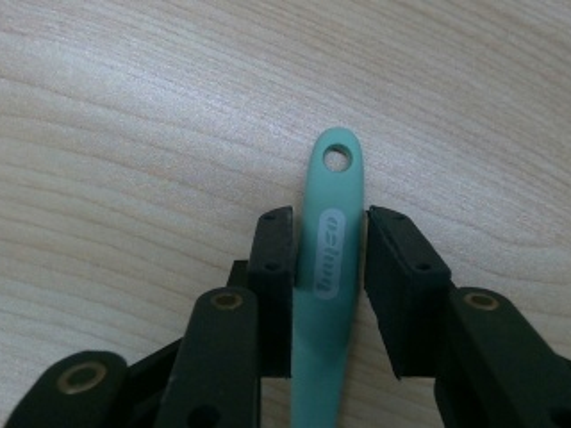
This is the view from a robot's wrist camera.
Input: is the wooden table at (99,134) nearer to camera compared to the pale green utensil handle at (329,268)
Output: Nope.
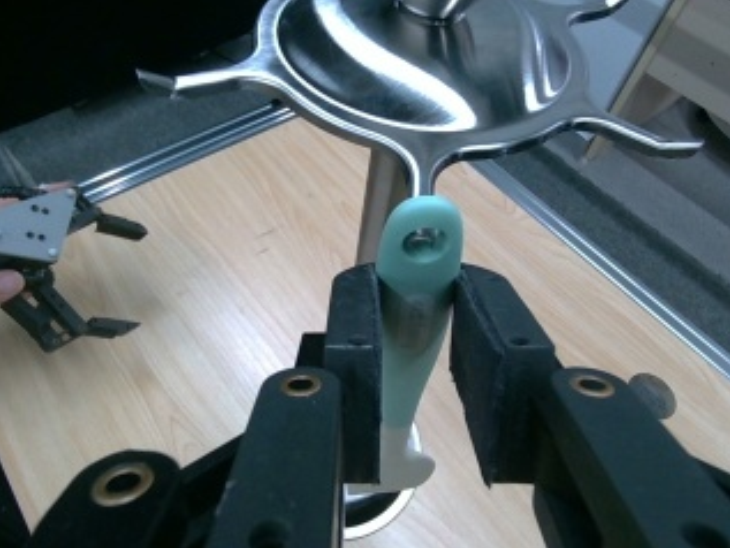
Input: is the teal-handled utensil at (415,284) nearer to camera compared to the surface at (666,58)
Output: Yep.
